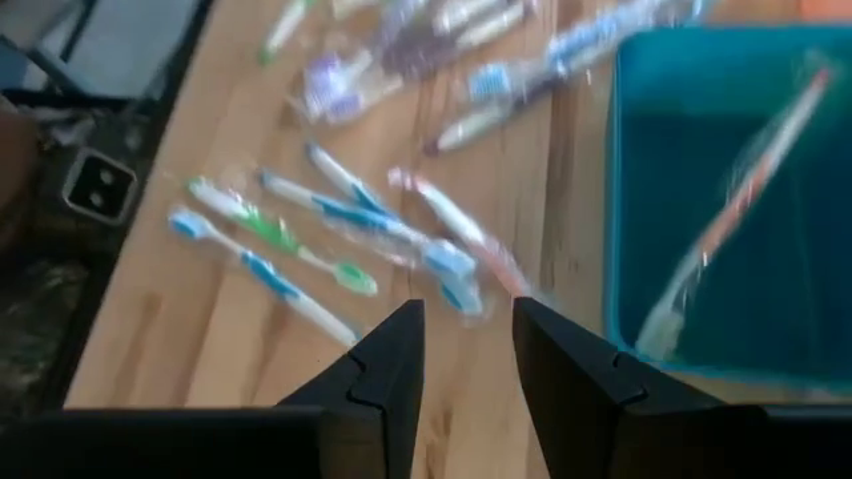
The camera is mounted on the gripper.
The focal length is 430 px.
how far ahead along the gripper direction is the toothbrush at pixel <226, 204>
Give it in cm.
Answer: Around 20.5 cm to go.
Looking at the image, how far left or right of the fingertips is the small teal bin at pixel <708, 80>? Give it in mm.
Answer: It comes to 145 mm right.
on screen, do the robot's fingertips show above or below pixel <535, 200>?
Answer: The robot's fingertips appear below pixel <535, 200> in the image.
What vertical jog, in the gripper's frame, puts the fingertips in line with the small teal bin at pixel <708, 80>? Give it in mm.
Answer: Go 55 mm up.
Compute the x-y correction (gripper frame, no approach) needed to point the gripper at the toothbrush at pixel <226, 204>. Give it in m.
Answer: Move 0.162 m left and 0.031 m down.
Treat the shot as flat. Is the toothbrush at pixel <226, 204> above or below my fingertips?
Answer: The toothbrush at pixel <226, 204> appears above the fingertips in the shot.
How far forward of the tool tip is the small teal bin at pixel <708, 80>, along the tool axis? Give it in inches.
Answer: I'd say 6.5 in.
